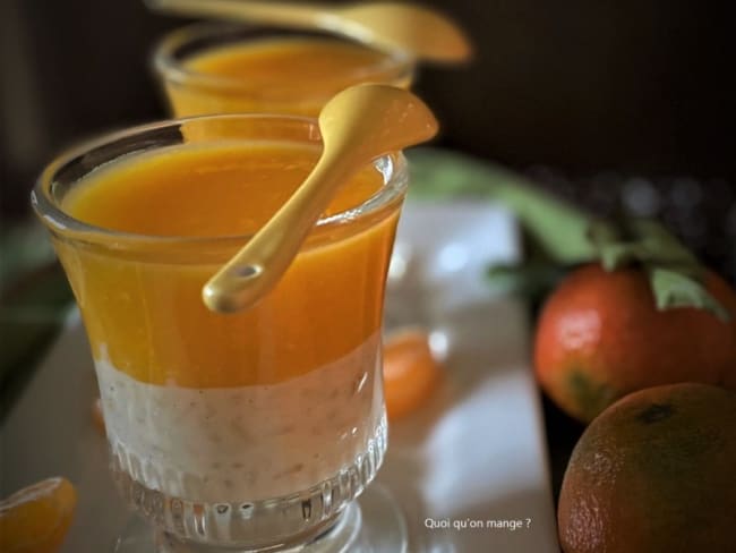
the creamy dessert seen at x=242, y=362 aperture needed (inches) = 2.9
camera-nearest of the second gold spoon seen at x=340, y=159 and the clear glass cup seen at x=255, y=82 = second gold spoon
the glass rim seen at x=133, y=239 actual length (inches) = 3.0
